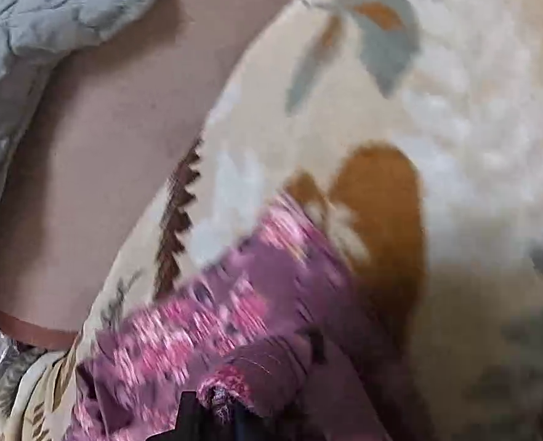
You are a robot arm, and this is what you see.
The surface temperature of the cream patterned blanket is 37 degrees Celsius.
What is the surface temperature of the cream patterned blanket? The surface temperature of the cream patterned blanket is 37 degrees Celsius.
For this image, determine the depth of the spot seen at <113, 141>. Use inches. The distance between the lens and the spot seen at <113, 141> is 12.2 inches.
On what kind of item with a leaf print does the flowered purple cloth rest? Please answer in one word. Blanket
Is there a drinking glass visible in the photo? No, there is no drinking glass visible in the photo.
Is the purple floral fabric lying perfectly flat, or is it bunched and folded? The purple floral fabric is bunched and folded.
